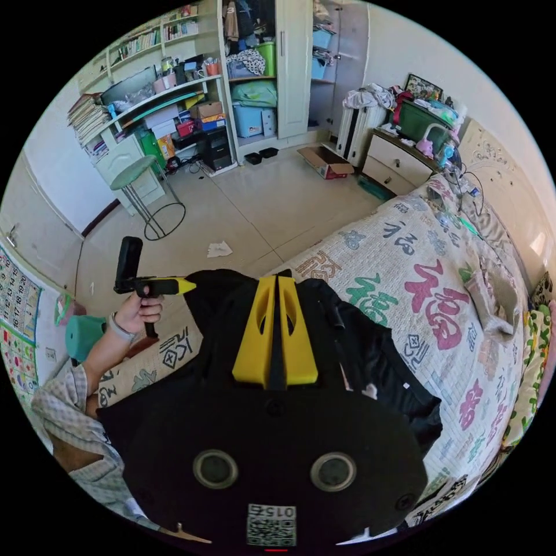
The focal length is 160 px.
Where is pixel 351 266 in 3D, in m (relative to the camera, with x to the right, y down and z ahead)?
(0.150, -0.032, 0.311)

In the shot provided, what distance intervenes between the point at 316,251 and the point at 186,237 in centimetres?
93.9

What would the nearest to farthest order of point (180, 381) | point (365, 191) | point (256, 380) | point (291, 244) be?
point (256, 380)
point (180, 381)
point (291, 244)
point (365, 191)

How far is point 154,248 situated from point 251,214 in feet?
2.355

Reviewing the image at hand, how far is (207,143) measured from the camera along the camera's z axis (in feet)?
3.388

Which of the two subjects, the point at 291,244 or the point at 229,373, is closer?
the point at 229,373

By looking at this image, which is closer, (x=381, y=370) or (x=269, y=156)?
(x=381, y=370)

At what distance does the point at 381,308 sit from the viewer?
267 millimetres

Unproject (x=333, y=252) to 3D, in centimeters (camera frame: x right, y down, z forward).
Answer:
(12.0, -6.5, 33.5)

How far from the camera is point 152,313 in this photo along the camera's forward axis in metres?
0.232

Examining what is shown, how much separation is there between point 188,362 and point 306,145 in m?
2.215

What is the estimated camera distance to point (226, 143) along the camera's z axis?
1.074 m

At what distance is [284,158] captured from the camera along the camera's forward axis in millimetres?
1359

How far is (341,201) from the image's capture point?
3.526 feet

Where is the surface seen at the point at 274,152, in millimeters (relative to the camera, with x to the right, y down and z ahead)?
(-36, -1323, 1355)

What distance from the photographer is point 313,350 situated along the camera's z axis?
6.8cm

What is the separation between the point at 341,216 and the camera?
1008 mm

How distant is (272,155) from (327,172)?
0.662 meters

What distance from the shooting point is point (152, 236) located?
0.966 meters

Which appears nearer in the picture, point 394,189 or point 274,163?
point 394,189

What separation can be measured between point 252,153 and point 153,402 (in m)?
1.883

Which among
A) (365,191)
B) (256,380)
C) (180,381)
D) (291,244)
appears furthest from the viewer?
(365,191)

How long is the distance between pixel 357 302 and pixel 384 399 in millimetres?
182
